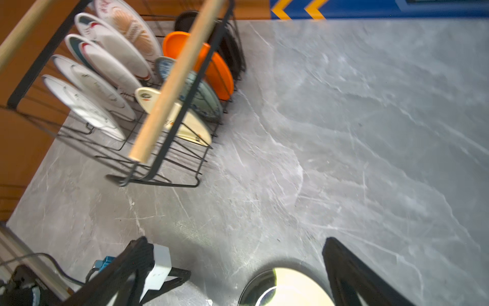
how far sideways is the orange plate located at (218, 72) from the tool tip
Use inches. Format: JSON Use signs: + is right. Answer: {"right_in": -1.2}
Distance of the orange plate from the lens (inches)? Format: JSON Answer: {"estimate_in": 11.3}
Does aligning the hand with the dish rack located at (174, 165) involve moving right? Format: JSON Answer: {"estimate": false}
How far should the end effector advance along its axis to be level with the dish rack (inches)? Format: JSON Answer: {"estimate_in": 10.8}
